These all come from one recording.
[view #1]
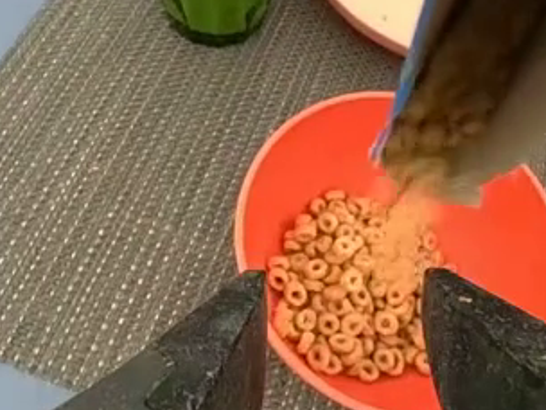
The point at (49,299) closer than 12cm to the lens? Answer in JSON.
{"answer": false}
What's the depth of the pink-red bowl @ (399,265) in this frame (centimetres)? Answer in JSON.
{"answer_cm": 29.3}
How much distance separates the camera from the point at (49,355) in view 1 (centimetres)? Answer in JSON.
{"answer_cm": 27.1}
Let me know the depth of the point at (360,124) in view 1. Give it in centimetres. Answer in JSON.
{"answer_cm": 28.8}
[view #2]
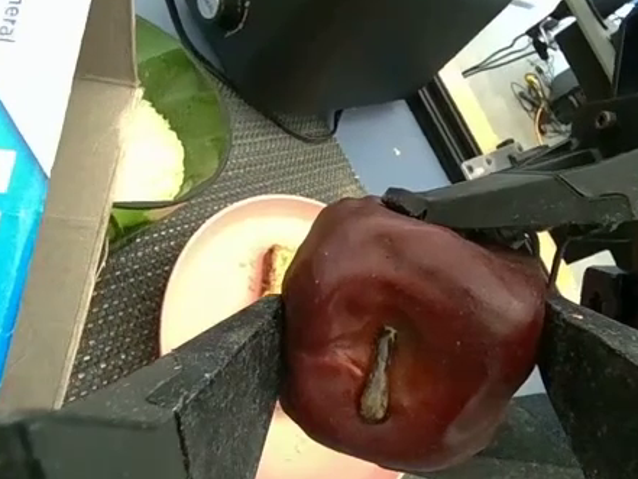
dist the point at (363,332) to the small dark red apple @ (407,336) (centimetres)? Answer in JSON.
{"answer_cm": 0.9}
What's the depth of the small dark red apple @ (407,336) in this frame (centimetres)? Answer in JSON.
{"answer_cm": 9.2}
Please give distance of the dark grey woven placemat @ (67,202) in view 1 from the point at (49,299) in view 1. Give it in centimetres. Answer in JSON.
{"answer_cm": 5.1}
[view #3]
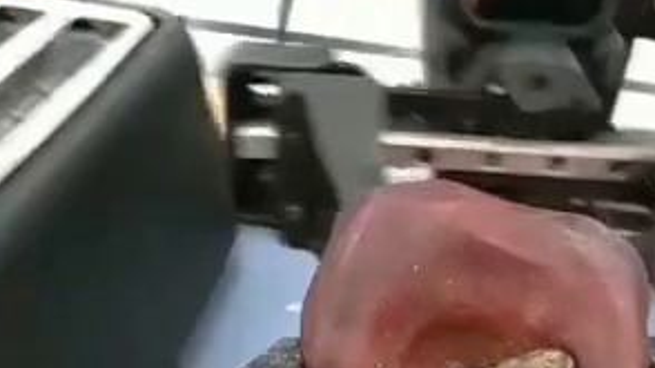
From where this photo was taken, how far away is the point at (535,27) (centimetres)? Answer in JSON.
{"answer_cm": 20.6}
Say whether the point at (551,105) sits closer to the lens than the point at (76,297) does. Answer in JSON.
{"answer": true}
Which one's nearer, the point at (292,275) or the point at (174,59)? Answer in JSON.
{"answer": "point at (174,59)"}
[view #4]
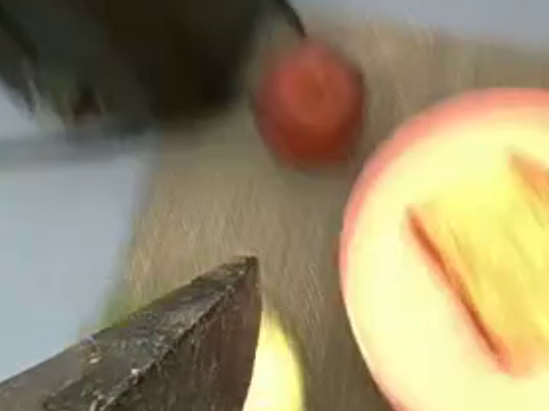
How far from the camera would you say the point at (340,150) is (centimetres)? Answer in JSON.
{"answer_cm": 34.5}
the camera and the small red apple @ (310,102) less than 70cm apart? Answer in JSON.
{"answer": true}
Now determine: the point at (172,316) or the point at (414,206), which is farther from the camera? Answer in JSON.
{"answer": "point at (414,206)"}
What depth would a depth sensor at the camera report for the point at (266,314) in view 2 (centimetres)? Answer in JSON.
{"answer_cm": 9.7}
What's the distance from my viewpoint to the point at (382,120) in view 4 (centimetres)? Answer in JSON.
{"answer_cm": 38.1}
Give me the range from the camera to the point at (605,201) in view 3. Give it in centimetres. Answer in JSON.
{"answer_cm": 20.3}
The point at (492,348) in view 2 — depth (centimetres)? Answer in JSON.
{"answer_cm": 8.6}
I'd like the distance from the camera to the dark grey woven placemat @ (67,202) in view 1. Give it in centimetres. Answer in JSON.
{"answer_cm": 30.3}
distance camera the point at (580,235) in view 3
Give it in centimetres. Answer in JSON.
{"answer_cm": 9.3}
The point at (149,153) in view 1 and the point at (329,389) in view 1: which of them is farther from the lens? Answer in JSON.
{"answer": "point at (149,153) in view 1"}
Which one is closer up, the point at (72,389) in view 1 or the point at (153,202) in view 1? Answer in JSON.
{"answer": "point at (72,389) in view 1"}
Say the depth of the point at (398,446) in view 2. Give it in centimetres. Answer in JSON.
{"answer_cm": 9.3}
